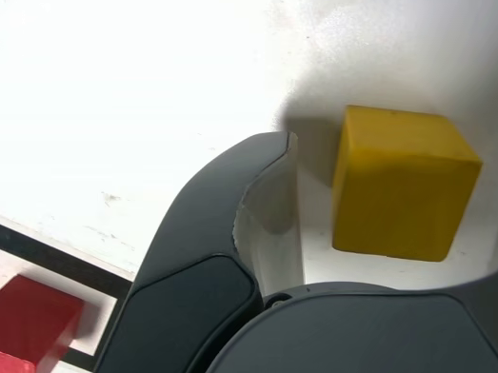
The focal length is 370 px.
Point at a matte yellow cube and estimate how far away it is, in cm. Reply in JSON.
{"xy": [403, 182], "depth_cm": 11.6}
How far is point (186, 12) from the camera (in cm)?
13.5
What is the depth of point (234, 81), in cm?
14.6
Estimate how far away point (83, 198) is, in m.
0.179
